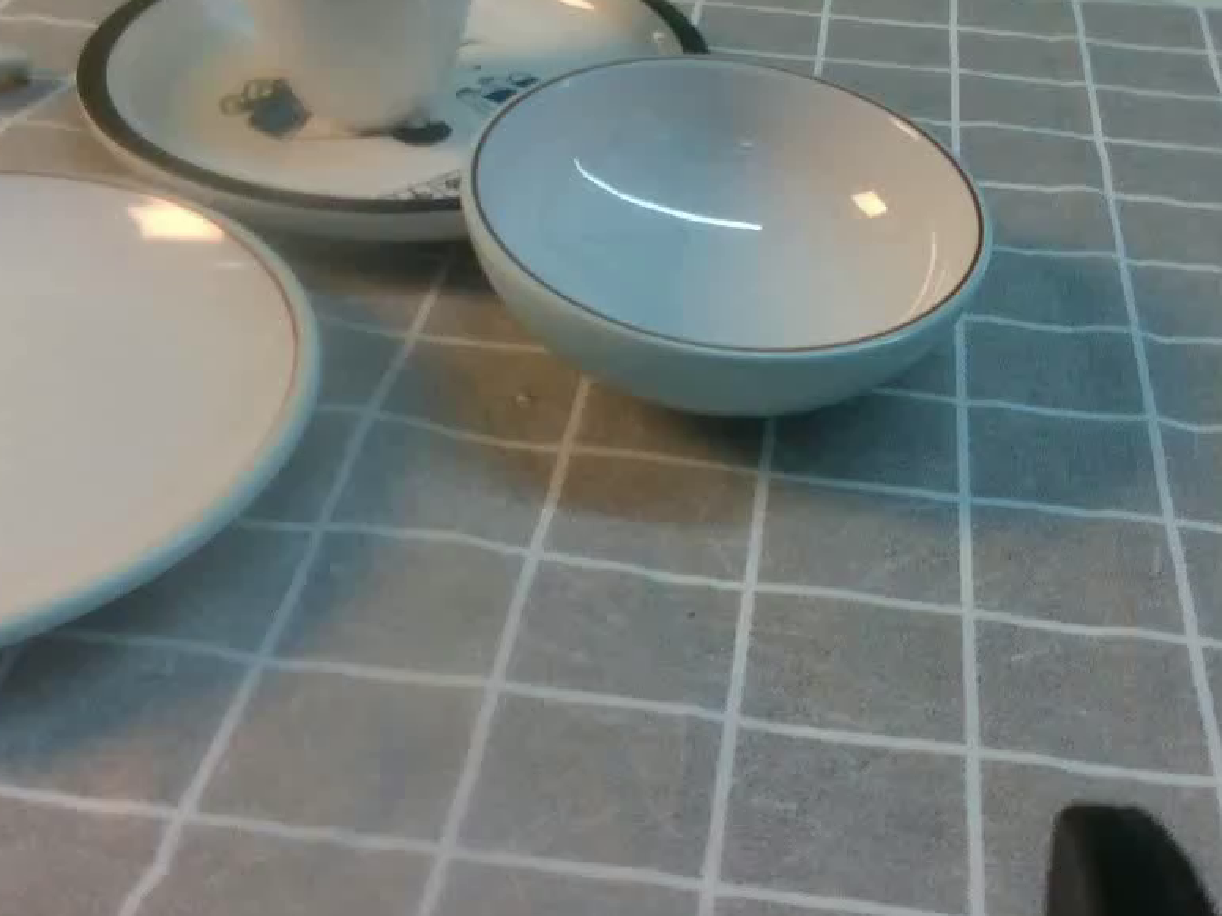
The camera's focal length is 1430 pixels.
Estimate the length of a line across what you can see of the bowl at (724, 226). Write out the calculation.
Physical size ≈ 12.3 cm
Edge pixels: (463, 185), (978, 288)
Size in pixels = √((978 − 463)² + (288 − 185)²) = 525 px
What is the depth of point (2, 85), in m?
0.454
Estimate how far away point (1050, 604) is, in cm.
31.7
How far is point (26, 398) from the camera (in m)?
0.336
